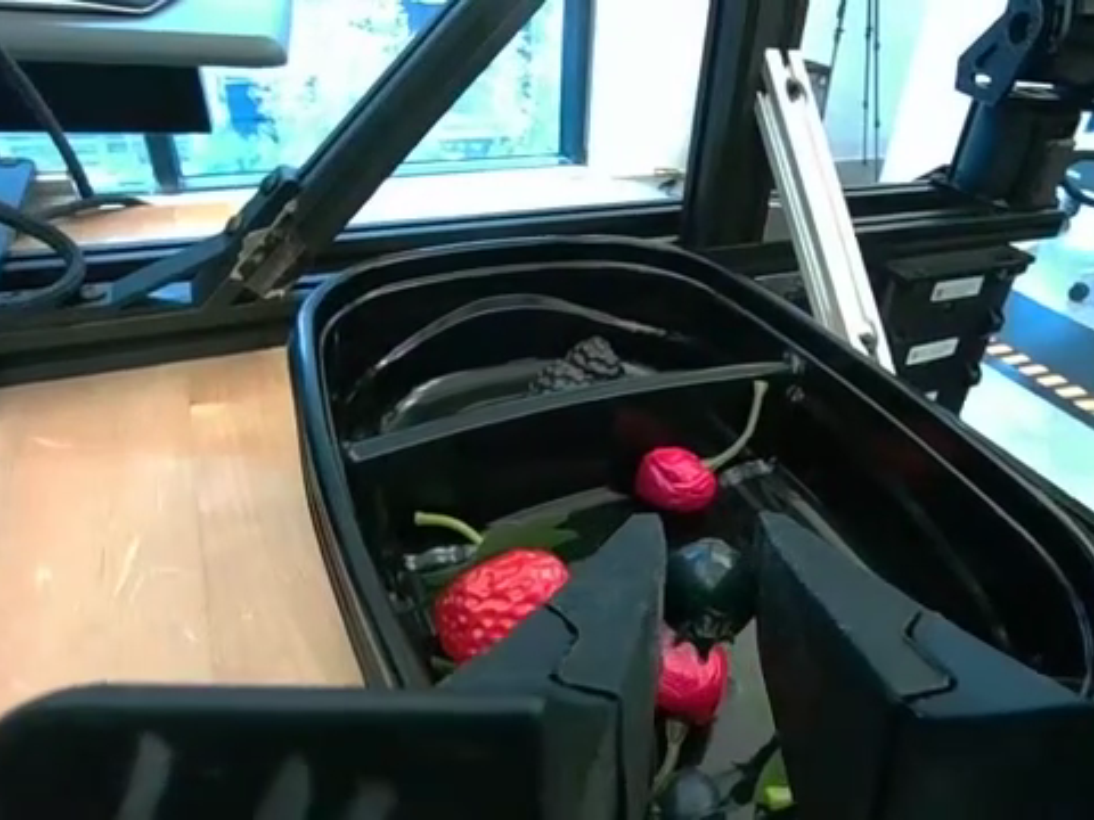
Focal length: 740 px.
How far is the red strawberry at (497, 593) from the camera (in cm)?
15.6
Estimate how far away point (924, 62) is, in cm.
280.1
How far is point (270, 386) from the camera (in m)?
0.269
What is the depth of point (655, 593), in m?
0.080
